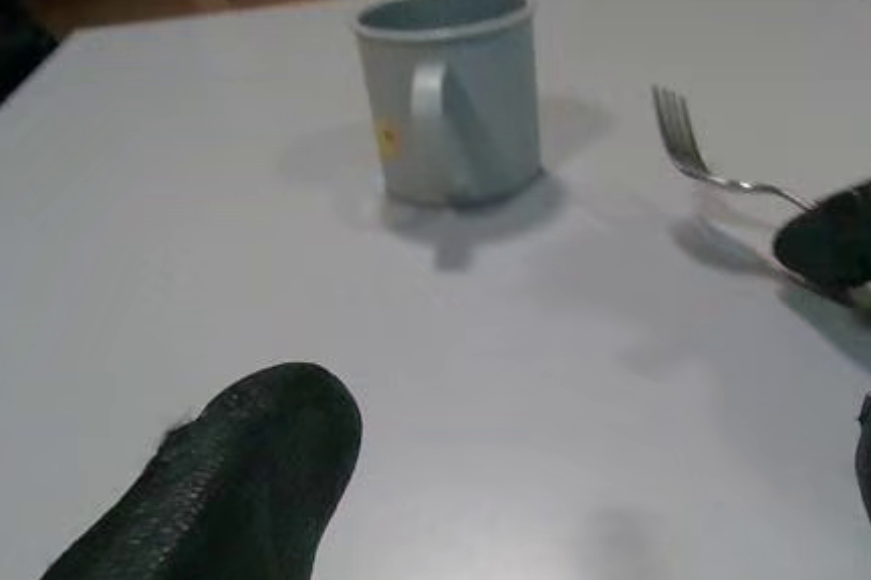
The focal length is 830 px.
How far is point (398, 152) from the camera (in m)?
0.359
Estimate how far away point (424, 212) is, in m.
0.373
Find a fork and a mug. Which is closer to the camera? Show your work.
Fork: at (672, 107), depth ~ 38.5 cm
Mug: at (446, 57), depth ~ 32.8 cm
Comparison: 32.8 < 38.5
Closer to the camera: mug
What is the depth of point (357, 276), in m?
0.331
